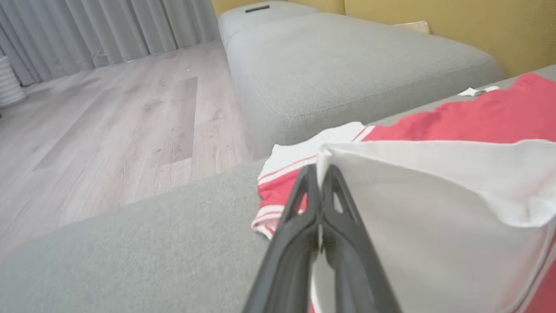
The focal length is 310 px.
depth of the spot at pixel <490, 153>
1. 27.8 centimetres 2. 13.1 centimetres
2

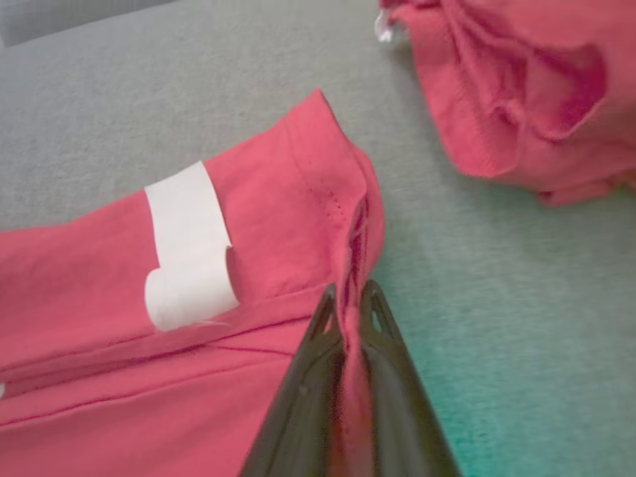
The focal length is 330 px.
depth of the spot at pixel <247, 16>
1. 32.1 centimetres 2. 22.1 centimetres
2

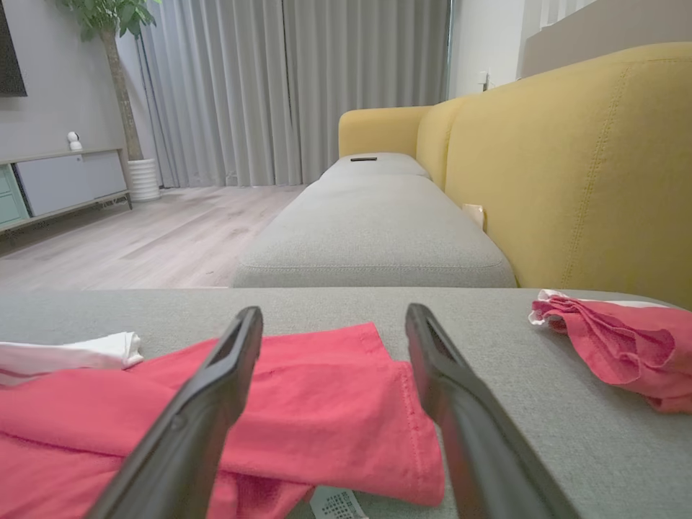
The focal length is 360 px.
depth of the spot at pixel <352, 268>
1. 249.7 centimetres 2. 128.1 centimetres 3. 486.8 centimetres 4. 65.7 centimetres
4

